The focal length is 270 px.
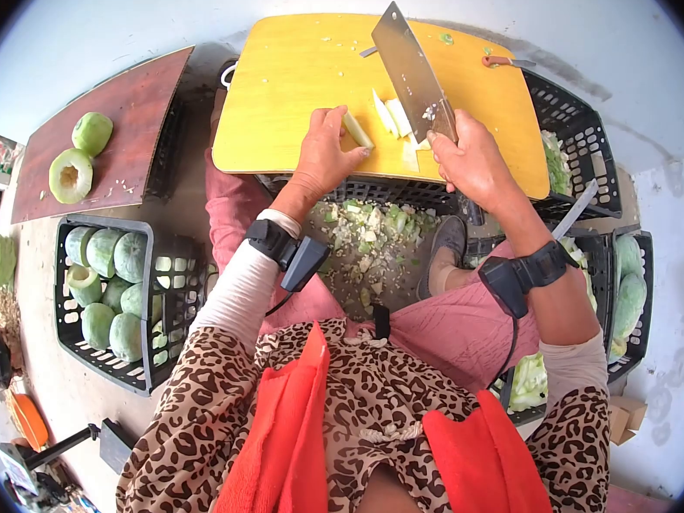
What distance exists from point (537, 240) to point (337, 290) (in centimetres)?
51.5

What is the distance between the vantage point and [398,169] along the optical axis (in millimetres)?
374

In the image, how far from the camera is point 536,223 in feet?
0.656

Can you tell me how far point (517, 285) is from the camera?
0.227m

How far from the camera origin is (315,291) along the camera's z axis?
1.604 ft

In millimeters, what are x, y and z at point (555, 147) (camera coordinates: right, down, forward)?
(754, -394, 659)

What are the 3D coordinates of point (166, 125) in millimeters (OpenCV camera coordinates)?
(-500, -379, 570)

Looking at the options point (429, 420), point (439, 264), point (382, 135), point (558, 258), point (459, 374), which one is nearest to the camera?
point (429, 420)

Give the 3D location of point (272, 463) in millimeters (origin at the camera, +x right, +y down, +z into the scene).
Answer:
(-41, 119, 115)

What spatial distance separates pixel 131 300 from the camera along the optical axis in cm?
53.8

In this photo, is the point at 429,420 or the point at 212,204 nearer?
the point at 429,420

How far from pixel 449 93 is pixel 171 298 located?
2.305ft

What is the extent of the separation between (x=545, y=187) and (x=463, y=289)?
263 mm

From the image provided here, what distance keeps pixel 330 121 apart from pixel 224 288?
0.240m

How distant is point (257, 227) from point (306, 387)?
0.601ft

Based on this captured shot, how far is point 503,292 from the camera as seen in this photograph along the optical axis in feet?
0.755

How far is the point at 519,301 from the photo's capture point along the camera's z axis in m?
0.229

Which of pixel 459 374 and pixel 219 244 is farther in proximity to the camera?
pixel 219 244

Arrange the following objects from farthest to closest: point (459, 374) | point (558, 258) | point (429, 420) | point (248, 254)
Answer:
point (459, 374) → point (248, 254) → point (558, 258) → point (429, 420)

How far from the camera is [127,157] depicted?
0.383m

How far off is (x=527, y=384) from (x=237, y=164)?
740mm

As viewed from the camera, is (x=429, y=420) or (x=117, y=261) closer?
(x=429, y=420)

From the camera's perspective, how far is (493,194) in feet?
0.694
